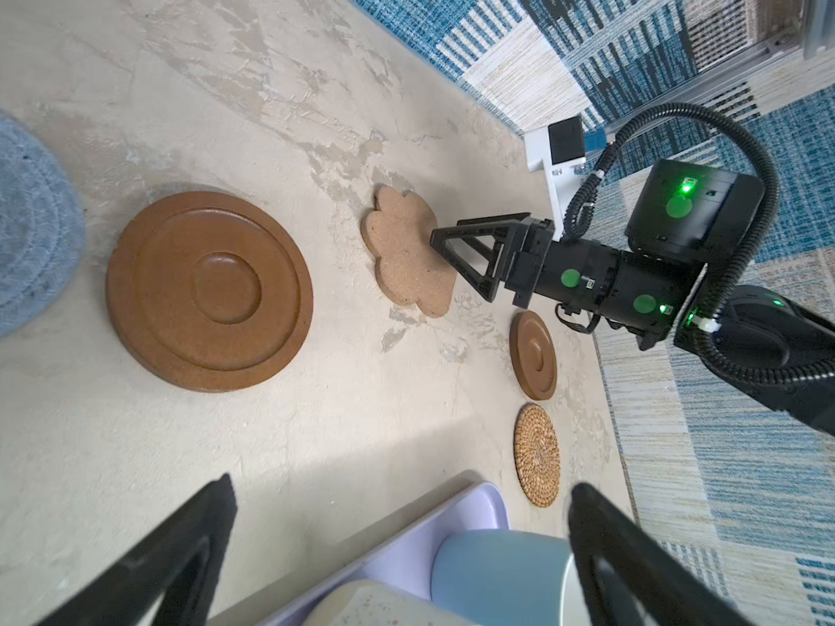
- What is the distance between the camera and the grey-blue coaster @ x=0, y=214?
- 5.8 inches.
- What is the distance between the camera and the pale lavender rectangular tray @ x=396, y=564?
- 9.8 inches.
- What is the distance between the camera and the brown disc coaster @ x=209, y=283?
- 7.9 inches.
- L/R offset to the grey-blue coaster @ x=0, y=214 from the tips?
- Left: 6.6 inches.
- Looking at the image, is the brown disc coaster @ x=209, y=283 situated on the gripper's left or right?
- Left.
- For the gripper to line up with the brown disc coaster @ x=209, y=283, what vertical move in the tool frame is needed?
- Up: 0.3 inches.
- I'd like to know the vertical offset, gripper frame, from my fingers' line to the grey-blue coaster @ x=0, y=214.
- Up: 2.1 inches.
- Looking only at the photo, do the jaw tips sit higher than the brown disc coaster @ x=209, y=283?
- No.
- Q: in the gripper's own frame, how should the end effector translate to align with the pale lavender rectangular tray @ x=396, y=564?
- Left: 0.0 inches, down: 7.0 inches.
